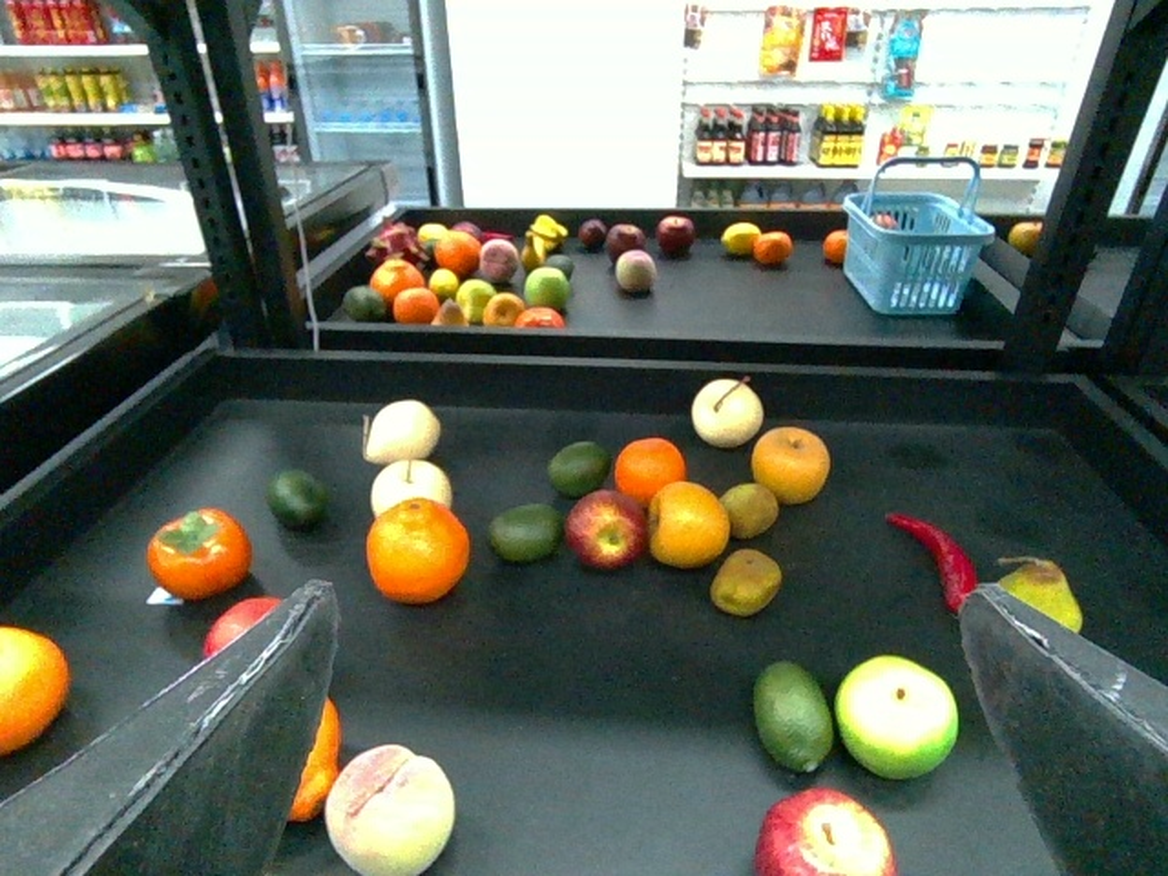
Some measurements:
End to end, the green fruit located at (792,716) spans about 8.5 cm.
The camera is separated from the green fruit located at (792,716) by 55.0 cm.
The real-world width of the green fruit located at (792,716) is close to 5.7 cm.
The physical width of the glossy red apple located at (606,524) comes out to 8.4 cm.
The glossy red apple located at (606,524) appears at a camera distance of 73.1 cm.
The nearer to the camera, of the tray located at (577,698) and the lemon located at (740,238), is the tray.
